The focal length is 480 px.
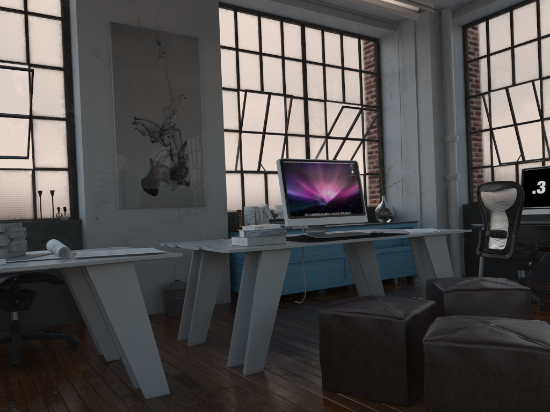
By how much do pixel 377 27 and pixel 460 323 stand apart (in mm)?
5002

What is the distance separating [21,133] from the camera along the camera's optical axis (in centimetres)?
419

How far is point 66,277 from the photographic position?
117 inches

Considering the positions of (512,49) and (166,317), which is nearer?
(166,317)

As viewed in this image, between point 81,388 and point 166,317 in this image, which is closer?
point 81,388

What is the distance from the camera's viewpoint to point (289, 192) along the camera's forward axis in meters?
3.25

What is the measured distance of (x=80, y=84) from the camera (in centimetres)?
405

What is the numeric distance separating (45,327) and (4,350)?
0.34 meters

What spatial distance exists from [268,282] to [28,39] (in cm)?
317

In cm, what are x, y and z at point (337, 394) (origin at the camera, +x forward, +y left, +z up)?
(227, -30, -84)

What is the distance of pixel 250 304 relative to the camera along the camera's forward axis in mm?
2812

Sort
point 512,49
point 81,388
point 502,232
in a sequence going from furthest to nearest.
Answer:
1. point 512,49
2. point 502,232
3. point 81,388

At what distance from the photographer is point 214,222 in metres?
4.71

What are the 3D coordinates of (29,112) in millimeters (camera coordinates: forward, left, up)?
(4081, 2102, 912)

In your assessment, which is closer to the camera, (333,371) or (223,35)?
(333,371)

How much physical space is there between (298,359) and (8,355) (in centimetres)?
194

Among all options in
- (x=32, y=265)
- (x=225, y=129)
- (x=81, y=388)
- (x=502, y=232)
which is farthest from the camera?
(x=225, y=129)

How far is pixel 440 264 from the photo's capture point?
351 centimetres

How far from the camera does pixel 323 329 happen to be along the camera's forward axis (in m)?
2.32

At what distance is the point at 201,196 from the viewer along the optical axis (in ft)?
15.2

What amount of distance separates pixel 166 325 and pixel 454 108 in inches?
165

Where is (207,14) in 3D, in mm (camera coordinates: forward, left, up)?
(4700, 671, 2021)

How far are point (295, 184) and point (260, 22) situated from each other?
291cm
